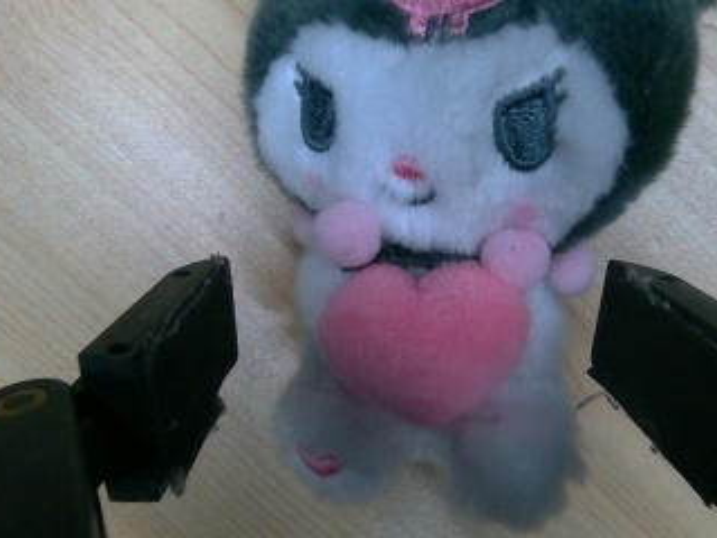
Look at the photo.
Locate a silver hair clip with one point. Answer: No silver hair clip in view, so I can't say.
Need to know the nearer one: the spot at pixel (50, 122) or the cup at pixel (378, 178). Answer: I don't see any cup in this image.
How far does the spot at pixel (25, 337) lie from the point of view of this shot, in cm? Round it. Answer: ~13 centimeters
